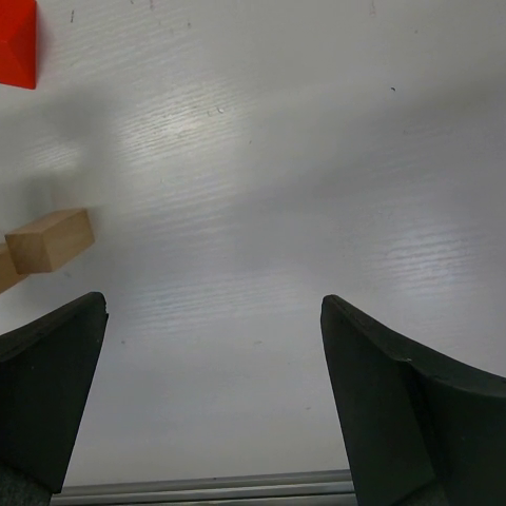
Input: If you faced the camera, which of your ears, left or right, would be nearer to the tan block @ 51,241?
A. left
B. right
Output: B. right
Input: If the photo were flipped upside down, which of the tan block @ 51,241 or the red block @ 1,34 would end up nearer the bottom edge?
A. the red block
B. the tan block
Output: A. the red block
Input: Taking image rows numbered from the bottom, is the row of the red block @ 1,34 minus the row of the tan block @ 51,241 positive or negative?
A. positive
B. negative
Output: A. positive
